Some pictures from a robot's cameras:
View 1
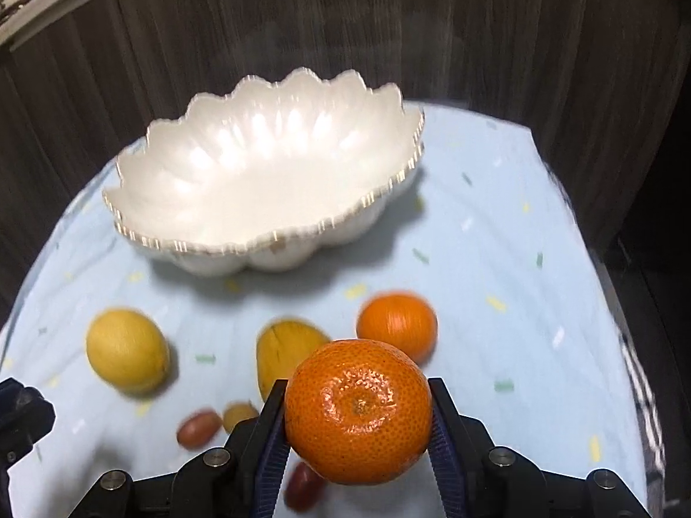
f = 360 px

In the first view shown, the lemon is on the left.
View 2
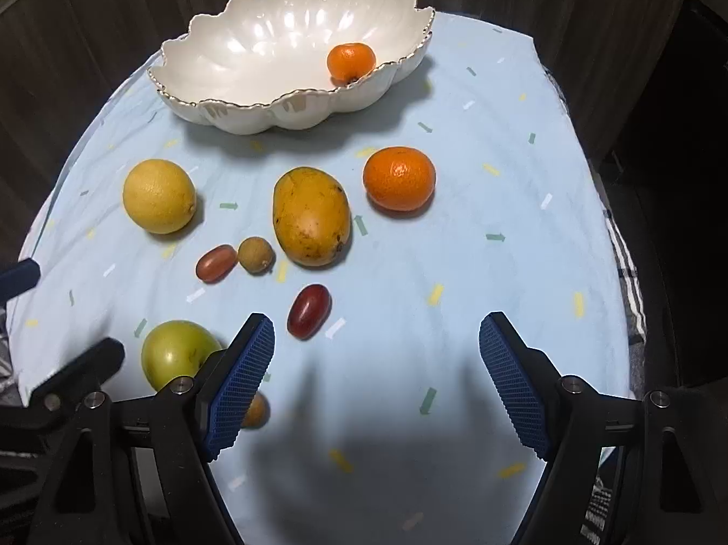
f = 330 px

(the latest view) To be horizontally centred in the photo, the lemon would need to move right.
